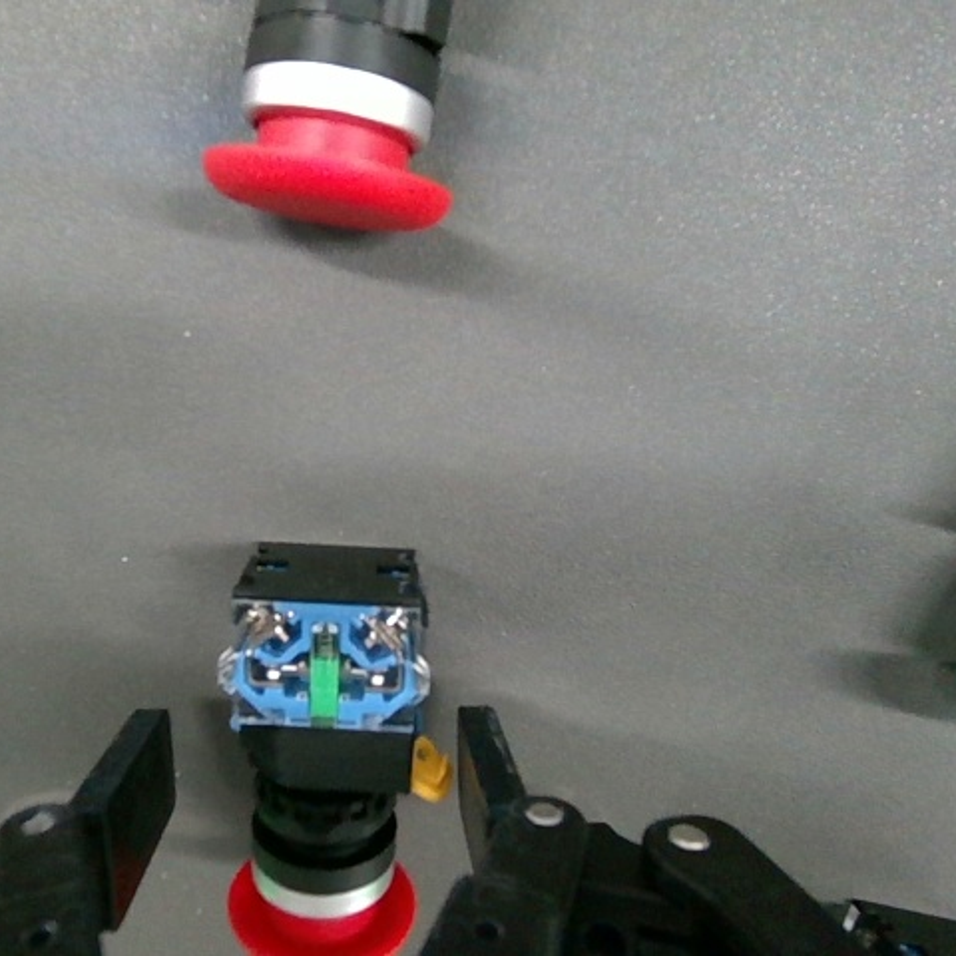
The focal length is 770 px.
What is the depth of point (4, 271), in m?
0.144
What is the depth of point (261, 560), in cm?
14.7
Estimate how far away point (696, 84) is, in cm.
13.1
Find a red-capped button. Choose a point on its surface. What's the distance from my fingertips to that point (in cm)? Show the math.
Where the fingertips would meet: at (316, 778), depth ~ 16.4 cm
Red-capped button: at (315, 168), depth ~ 10.8 cm
Forward = object depth - fingertip depth = 10.8 - 16.4 = -5.6 cm
Right of the fingertips ~ 0.3 cm
Down from the fingertips ~ -10.7 cm
Straight-line distance = sqrt(forward**2 + right**2 + down**2) = sqrt((-5.6)**2 + 0.3**2 + (-10.7)**2) = 12.1 cm
